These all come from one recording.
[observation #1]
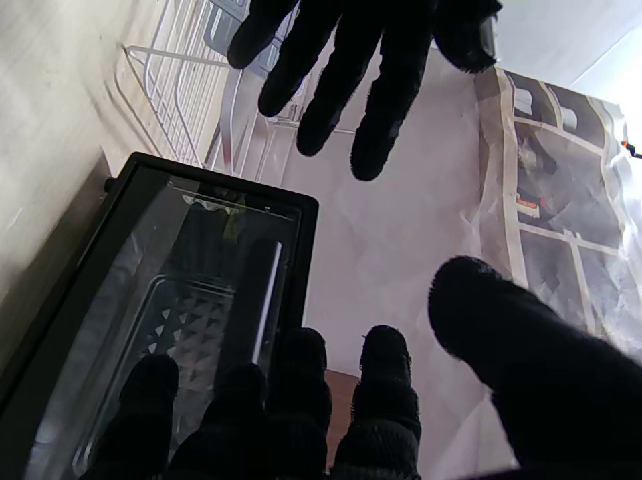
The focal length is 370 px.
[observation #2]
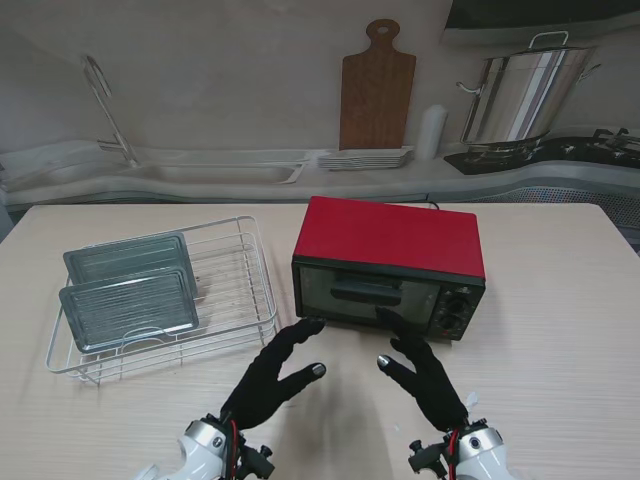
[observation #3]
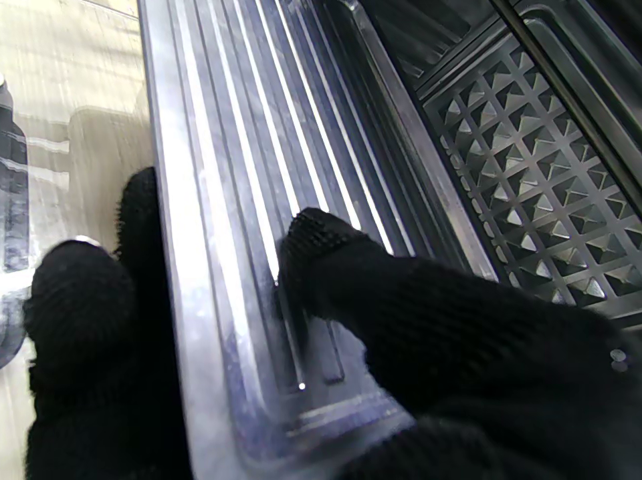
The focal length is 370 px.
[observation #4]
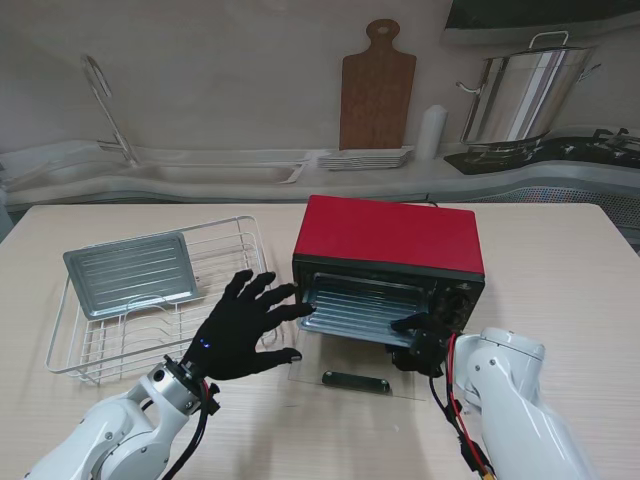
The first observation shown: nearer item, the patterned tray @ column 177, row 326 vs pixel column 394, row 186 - The patterned tray @ column 177, row 326.
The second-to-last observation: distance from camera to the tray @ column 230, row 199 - 11 cm.
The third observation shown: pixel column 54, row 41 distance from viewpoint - 19 cm.
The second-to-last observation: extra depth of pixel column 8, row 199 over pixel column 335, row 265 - 6 cm.
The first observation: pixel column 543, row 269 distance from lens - 81 cm.
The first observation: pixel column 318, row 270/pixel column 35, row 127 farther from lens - Pixel column 318, row 270.
